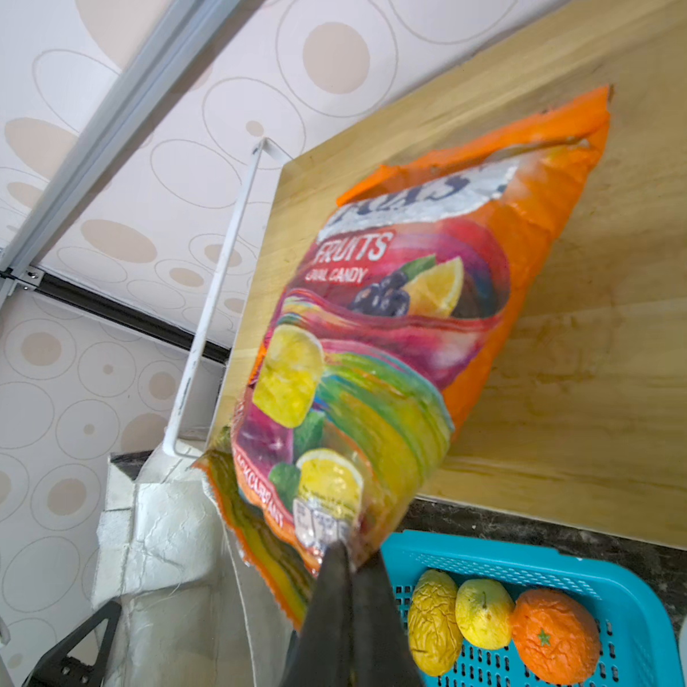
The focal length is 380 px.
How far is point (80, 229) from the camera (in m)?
0.58
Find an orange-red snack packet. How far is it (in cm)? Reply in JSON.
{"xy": [401, 301], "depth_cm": 9.9}
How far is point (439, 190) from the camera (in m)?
0.11
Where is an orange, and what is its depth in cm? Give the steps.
Position in the image: (554, 628)
Opposite edges: (513, 640), (598, 632)
Apparent size = sqrt((598 - 513)**2 + (640 - 632)**2) = 85 px
Actual size ~ 6.7 cm
Depth = focal length * actual size / apparent size = 380 * 6.7 / 85 = 30.0 cm
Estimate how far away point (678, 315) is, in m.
0.10
